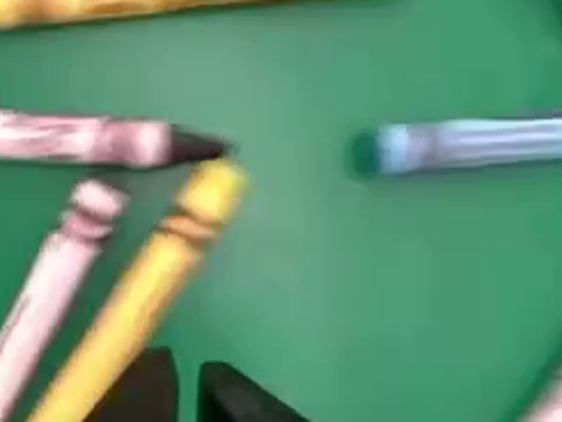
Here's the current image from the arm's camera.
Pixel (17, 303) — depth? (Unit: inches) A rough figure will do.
5 inches.

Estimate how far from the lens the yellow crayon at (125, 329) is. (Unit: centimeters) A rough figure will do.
Its depth is about 13 centimeters.

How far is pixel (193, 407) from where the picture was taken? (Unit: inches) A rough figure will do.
3 inches or so.

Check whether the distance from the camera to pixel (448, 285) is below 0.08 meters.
No

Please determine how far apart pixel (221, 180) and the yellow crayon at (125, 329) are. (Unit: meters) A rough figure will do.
Around 0.03 meters.

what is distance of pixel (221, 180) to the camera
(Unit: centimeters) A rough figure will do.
Somewhere near 14 centimeters.

